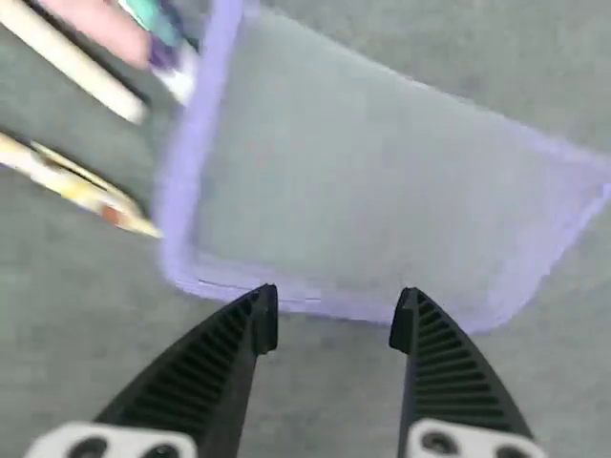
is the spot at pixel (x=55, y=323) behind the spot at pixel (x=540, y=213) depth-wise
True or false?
false

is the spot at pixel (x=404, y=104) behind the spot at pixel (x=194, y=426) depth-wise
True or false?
true

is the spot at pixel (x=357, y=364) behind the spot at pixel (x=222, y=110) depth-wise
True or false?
true

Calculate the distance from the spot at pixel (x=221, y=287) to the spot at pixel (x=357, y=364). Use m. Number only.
0.093

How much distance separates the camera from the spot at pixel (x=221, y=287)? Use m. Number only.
0.224

